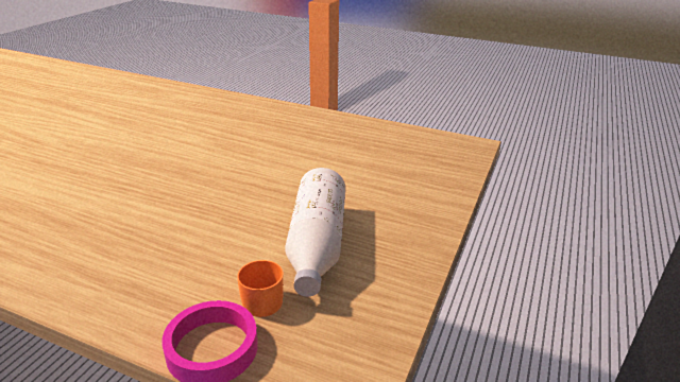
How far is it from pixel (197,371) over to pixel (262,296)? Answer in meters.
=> 0.106
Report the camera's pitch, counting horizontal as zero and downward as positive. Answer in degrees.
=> 31
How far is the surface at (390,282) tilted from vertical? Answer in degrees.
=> 90
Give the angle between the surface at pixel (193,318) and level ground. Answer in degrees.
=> 89
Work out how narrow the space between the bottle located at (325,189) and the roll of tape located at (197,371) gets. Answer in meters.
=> 0.055
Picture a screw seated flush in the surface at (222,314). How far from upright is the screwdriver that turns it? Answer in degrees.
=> 90
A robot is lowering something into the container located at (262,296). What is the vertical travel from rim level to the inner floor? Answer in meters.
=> 0.038
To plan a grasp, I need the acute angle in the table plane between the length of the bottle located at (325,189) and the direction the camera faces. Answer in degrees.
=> 3
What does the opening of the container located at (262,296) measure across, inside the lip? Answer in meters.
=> 0.048
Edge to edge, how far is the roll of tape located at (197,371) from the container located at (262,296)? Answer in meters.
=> 0.010
